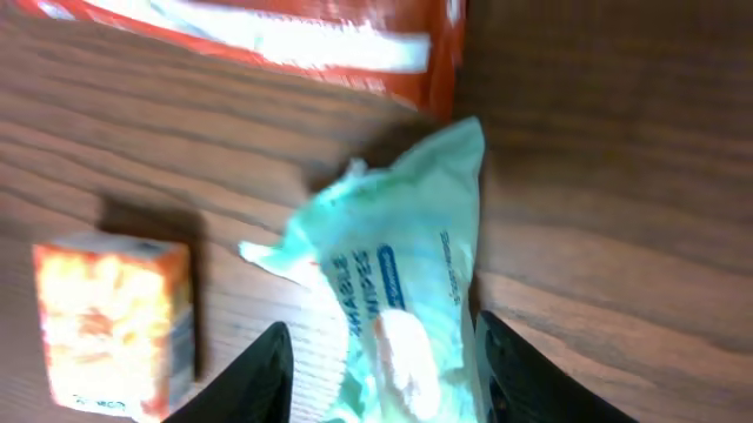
If I put my fingers on the left side of the wipes pack, from the camera's view, are they between the wipes pack and the orange packet near x=113, y=280?
Answer: yes
Would pushing the orange packet near x=113, y=280 to the left, as seen from the camera, move it toward the wipes pack?
Answer: no
